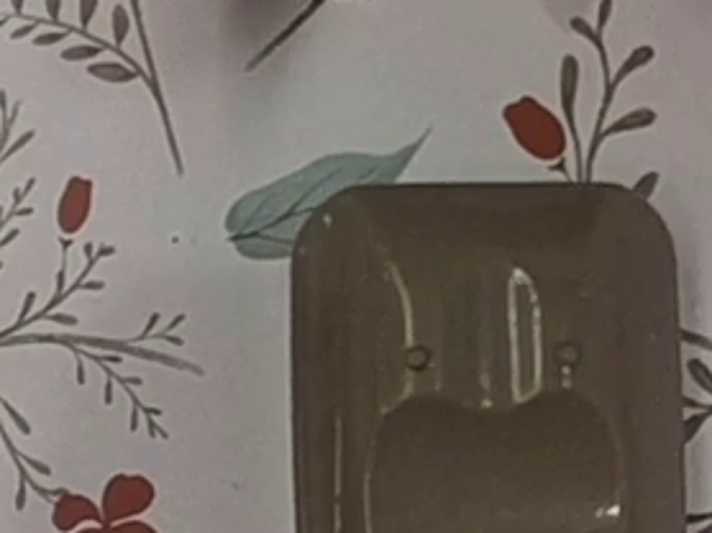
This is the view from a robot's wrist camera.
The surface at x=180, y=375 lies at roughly 4.9 inches from the camera.
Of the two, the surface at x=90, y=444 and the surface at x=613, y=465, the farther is the surface at x=90, y=444.
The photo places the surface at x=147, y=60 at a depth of 5.2 inches.
